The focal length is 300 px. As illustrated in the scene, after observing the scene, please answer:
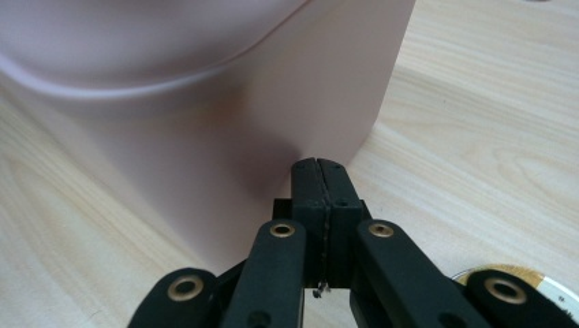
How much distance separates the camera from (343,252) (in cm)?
7.9

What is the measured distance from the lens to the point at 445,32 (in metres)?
0.28

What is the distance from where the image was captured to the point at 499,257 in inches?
6.01

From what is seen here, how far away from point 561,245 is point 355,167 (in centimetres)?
11.5

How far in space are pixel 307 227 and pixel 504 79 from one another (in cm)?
24.6

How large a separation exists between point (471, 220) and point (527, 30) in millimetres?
230

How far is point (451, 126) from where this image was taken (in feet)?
0.68

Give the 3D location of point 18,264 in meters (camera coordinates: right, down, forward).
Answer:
(-0.142, 0.053, 0.155)

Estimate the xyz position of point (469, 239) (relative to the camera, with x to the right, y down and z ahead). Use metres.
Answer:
(0.097, 0.041, 0.159)

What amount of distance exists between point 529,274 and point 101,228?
212 millimetres

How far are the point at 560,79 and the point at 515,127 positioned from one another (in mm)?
77

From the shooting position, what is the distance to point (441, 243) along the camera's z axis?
0.16m

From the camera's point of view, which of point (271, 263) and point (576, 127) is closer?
point (271, 263)

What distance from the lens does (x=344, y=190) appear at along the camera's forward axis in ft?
0.28

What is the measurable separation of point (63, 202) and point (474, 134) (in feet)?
0.88

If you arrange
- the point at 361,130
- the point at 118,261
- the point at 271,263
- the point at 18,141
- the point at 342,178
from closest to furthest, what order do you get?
1. the point at 271,263
2. the point at 342,178
3. the point at 118,261
4. the point at 361,130
5. the point at 18,141

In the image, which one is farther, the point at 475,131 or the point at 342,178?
the point at 475,131

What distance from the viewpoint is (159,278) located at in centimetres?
14.7

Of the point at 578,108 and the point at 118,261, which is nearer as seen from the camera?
the point at 118,261

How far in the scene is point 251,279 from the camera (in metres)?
0.06

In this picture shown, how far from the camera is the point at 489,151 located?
0.639ft

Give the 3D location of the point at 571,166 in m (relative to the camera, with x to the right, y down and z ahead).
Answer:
(0.178, 0.002, 0.186)

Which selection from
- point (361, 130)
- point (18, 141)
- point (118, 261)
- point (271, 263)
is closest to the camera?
point (271, 263)
